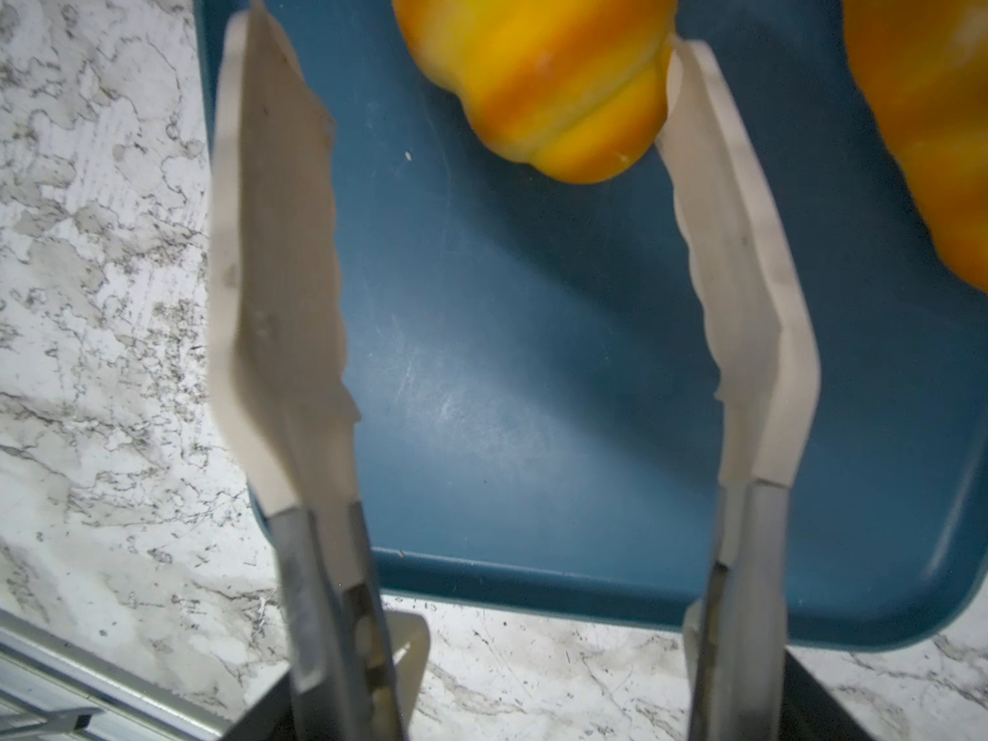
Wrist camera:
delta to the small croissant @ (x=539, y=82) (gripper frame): left by 0.1 centimeters, up by 9.8 centimeters, forward by 5.3 centimeters
